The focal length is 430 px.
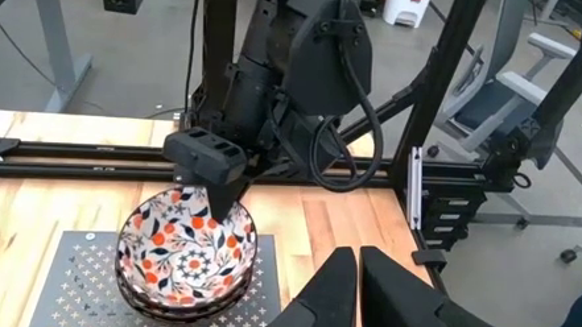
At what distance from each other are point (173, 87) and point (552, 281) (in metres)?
2.277

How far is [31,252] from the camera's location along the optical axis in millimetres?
625

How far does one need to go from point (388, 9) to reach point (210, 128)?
446.0 cm

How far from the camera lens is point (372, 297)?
0.279ft

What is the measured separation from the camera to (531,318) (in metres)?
1.712

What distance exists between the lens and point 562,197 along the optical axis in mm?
2434

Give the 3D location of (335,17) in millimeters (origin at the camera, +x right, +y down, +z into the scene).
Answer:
(30, -95, 285)

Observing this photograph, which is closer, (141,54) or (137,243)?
(137,243)

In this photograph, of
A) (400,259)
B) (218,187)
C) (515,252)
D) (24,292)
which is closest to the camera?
(218,187)

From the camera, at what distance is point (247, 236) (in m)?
0.419

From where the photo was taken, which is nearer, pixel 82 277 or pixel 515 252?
pixel 82 277

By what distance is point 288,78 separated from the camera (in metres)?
0.291

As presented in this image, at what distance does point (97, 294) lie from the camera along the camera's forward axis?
0.423m

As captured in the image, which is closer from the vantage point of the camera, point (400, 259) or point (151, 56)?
point (400, 259)

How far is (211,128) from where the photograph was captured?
36.7cm

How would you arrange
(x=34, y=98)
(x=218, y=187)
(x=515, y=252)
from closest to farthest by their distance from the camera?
(x=218, y=187) → (x=515, y=252) → (x=34, y=98)

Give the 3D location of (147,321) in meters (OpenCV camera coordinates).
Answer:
(-0.138, 0.152, 0.409)

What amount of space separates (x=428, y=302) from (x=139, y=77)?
2767mm

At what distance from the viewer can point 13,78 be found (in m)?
2.499

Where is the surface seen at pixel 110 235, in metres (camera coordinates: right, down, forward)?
(-0.200, 0.081, 0.482)

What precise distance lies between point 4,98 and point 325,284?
2748 millimetres

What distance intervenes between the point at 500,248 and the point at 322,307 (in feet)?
7.345

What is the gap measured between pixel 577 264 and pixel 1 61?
3337mm
